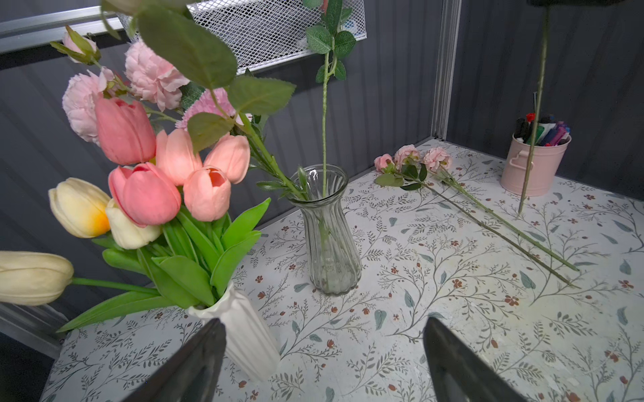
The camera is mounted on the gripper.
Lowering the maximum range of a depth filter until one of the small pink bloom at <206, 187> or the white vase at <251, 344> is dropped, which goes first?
the white vase
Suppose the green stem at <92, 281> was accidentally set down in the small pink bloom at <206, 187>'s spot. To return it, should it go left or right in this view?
left
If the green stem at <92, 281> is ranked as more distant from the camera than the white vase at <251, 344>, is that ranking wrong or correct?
wrong
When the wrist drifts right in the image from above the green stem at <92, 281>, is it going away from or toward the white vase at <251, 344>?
toward
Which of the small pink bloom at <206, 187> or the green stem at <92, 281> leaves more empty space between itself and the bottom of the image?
the small pink bloom
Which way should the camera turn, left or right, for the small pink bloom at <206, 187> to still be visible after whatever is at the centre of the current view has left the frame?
left
